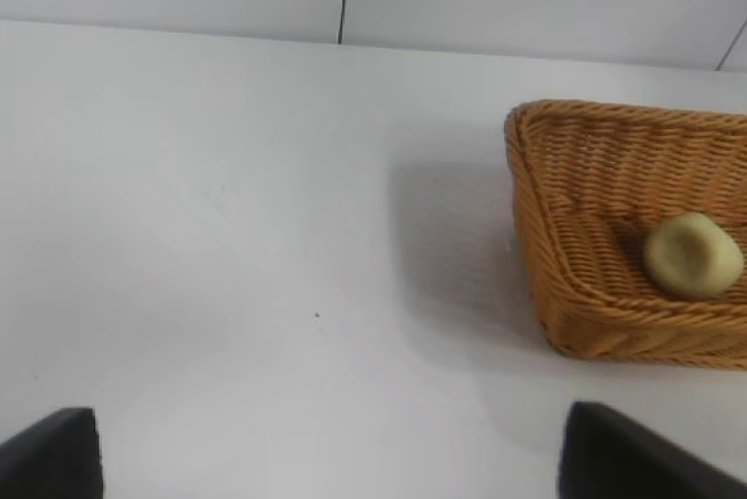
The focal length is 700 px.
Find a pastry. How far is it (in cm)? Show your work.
Position in the image: (691, 254)
Edges: (657, 224), (724, 291)
Size in pixels = √((724 - 657)² + (291 - 224)²) = 95 px
Physical size ≈ 6.3 cm
Distance from the camera = focal length · physical size / size in pixels = 700 · 6.3 / 95 = 46.4 cm
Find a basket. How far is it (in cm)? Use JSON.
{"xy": [535, 259], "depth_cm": 42.8}
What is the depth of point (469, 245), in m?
0.519
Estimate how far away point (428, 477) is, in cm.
40.0
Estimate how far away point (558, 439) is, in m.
0.117
